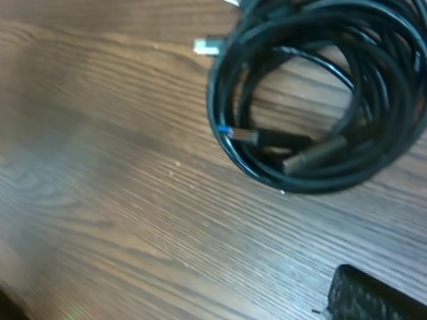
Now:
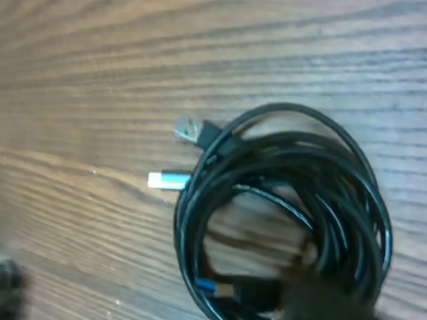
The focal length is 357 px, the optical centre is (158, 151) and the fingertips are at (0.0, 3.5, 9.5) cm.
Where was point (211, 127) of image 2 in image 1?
out of view
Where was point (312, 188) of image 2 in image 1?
[353, 45]
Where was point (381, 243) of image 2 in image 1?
[424, 103]
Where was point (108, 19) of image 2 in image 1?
out of view
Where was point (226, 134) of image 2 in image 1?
out of view
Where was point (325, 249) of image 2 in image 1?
[356, 104]
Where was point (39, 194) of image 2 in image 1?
[113, 72]
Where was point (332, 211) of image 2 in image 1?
[376, 70]
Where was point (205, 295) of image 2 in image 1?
[226, 141]
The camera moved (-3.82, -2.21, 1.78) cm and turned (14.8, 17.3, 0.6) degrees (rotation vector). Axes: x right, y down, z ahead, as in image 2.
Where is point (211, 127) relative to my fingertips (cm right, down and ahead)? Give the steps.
Same point in image 1: out of view, so can't triangulate
Depth by eye ≈ 19.2 cm
Right of the camera = (x - centre x) × depth / focal length = (211 - 158) × 19.2 / 357 = 2.9 cm
Down from the camera = (y - centre y) × depth / focal length = (127 - 151) × 19.2 / 357 = -1.3 cm
From the fingertips = (right, down, depth) - fingertips = (2.9, -1.3, 19.2) - (0.0, 3.5, 9.5) = (2.9, -4.8, 9.7) cm
Between the fingers? no
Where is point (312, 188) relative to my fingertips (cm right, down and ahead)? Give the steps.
Same point in image 1: (353, 45)
Lens distortion: small
Corrected for the turn = (353, 45) rotated by (-14.8, -17.3, -0.6) degrees = (224, 145)
Parallax in x = 224 - 312 = -88 px
Pixels from centre = 224 - 158 = 66 px
Depth = (focal length × move right - pixels from centre × move ahead) / parallax = (357 × (-3.82) - 66 × 1.78) / (-88) = (-1363.74 - 117.48) / (-88) = -1481.22 / (-88) = 16.8 cm
Right of the camera = (x - centre x) × depth / focal length = (312 - 158) × 16.8 / 357 = 7.2 cm
Down from the camera = (y - centre y) × depth / focal length = (188 - 151) × 16.8 / 357 = 1.7 cm
From the fingertips = (right, down, depth) - fingertips = (7.2, 1.7, 16.8) - (0.0, 3.5, 9.5) = (7.2, -1.8, 7.3) cm
Between the fingers? no
